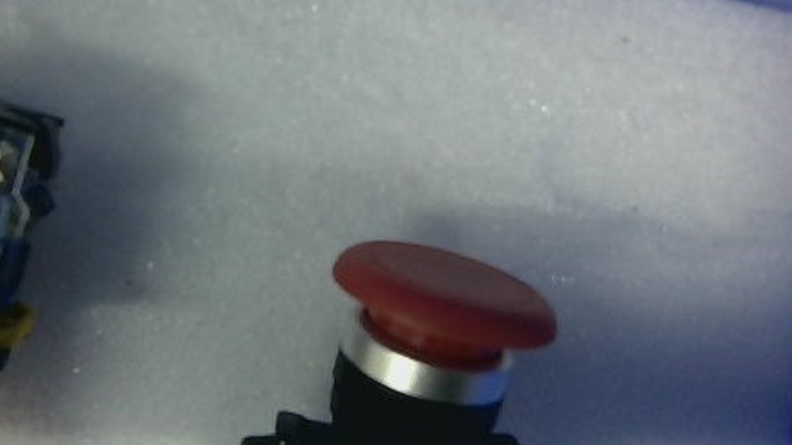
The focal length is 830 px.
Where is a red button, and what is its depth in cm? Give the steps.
Location: (444, 308)
Edges: (335, 269), (542, 344)
Size in pixels = sqrt((542 - 335)**2 + (344 - 269)**2) = 220 px
Actual size ~ 3.7 cm
Distance from the camera = focal length * actual size / size in pixels = 830 * 3.7 / 220 = 14.0 cm
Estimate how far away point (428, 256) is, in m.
0.154
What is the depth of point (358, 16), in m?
0.159
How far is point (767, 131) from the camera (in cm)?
17.3
